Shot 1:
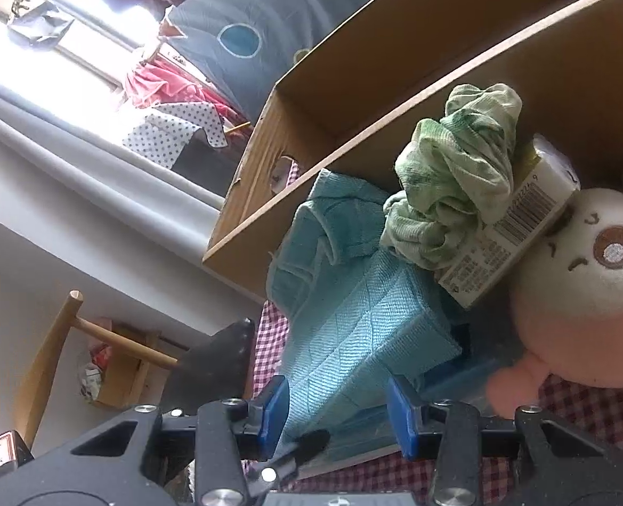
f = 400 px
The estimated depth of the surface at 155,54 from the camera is 188 cm.
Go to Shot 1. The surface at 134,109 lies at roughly 197 cm from the camera.
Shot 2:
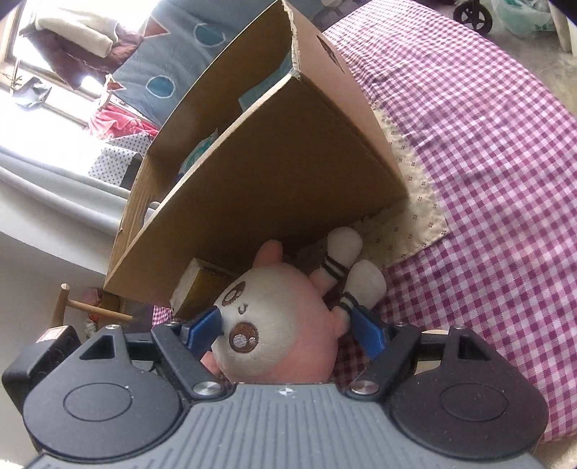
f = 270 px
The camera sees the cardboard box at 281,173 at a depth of 15 cm.
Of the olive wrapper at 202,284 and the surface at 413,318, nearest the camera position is the surface at 413,318.
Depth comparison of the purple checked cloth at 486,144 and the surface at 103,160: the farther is the surface at 103,160.
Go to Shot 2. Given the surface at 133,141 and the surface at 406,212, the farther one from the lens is the surface at 133,141.
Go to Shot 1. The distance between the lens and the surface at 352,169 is 21 cm.
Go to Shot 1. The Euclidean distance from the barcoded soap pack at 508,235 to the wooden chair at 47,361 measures 84 cm.
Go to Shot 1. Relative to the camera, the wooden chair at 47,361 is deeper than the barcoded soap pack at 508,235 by 53 cm.
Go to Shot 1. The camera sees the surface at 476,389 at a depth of 19 cm.
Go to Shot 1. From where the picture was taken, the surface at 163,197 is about 121 cm away.
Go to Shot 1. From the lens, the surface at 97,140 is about 113 cm away.
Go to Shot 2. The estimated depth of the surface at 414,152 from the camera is 18 cm.
